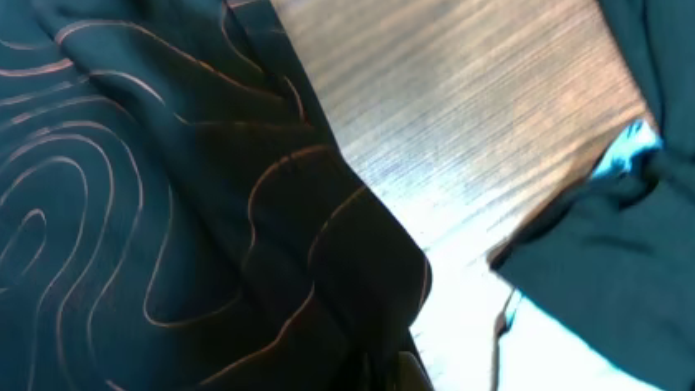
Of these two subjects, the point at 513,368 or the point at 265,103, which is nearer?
the point at 265,103

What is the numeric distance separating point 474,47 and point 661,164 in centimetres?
11.5

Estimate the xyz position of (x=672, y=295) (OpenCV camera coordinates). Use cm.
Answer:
(18.7, 5.8, 29.8)

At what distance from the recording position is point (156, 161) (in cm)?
23.8

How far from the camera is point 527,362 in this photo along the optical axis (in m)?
0.310

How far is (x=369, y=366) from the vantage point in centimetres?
8.7

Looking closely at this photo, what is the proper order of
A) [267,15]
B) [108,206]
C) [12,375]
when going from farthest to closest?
1. [12,375]
2. [108,206]
3. [267,15]

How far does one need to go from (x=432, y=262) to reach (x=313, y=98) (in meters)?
0.109

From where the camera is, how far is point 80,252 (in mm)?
251

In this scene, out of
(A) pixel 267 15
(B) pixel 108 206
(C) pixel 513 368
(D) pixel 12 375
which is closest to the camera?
(A) pixel 267 15

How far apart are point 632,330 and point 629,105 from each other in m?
0.133

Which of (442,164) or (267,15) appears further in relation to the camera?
(442,164)

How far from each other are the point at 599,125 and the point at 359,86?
0.124 meters

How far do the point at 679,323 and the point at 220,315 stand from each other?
0.852ft

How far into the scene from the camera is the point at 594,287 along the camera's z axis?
292 millimetres

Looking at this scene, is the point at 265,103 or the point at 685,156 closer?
the point at 265,103

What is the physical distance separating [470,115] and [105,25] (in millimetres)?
162

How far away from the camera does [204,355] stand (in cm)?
26.4

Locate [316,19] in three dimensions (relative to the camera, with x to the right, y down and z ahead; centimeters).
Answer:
(-1.3, -7.5, 22.8)

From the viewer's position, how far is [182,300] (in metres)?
0.258

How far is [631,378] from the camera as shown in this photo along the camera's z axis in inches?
12.91

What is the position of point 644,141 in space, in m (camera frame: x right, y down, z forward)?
(0.152, -0.027, 0.265)

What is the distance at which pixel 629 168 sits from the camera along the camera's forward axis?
0.872ft
